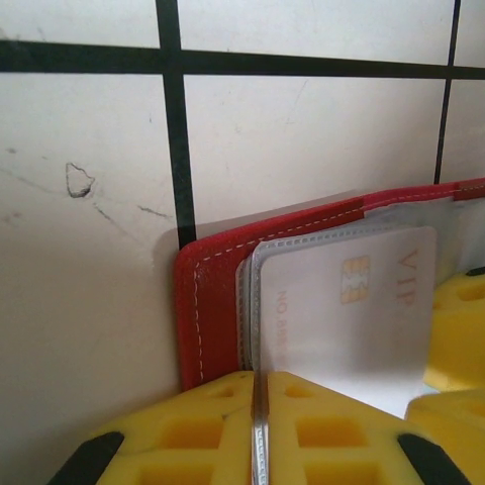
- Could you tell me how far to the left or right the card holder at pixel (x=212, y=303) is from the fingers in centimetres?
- My estimate is 1.0 cm left.
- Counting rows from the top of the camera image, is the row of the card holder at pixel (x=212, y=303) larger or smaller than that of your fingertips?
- The row number is smaller for the card holder at pixel (x=212, y=303).
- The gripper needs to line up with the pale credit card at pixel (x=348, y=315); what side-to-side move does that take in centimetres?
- Probably 2.2 cm right.
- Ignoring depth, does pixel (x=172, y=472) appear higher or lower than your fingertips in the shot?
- Pixel (x=172, y=472) is lower in the shot.
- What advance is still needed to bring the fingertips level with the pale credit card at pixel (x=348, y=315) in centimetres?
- Still 1.3 cm.
